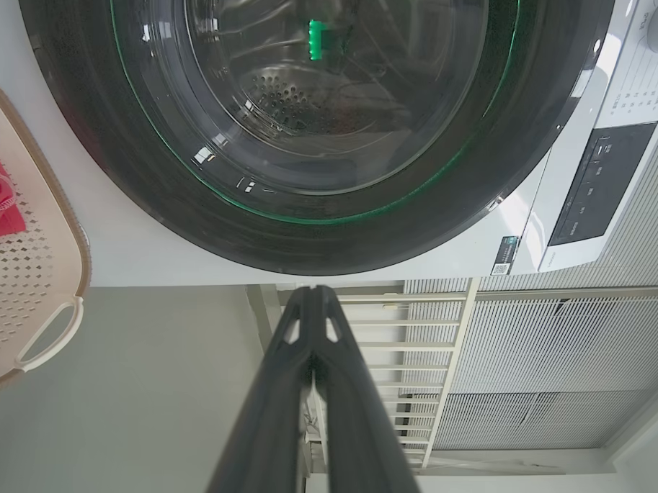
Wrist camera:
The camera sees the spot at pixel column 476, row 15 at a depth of 34.0cm.
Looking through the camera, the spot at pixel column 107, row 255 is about 48.2cm away.
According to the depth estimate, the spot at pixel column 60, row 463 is 58.7cm from the camera.
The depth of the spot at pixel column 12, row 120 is 35.9cm.
